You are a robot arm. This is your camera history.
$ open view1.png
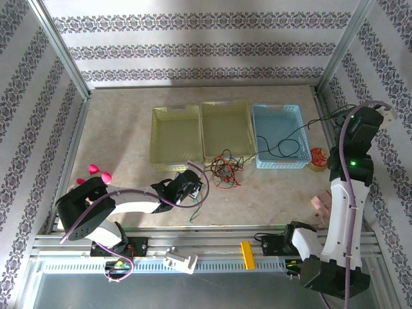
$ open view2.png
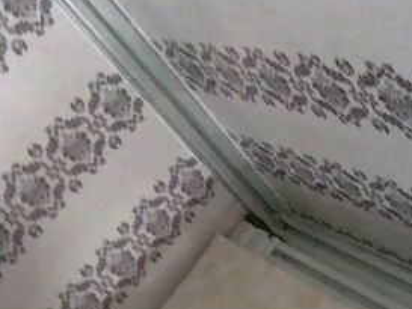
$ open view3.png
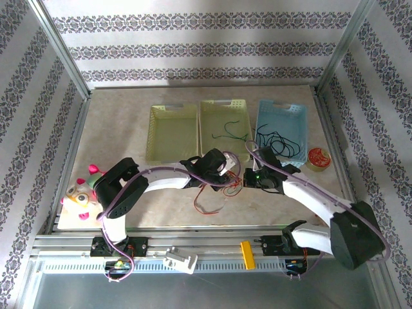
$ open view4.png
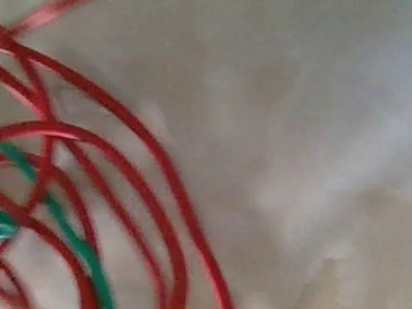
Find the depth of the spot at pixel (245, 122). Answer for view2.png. Estimated at 57.5 cm.
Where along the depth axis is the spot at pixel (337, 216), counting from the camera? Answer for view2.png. Maybe 61.0 cm.
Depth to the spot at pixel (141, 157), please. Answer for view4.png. Roughly 14.6 cm from the viewpoint.
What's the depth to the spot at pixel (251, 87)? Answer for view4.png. I'd estimate 13.6 cm.
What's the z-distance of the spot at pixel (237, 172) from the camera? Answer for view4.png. Roughly 13.7 cm.
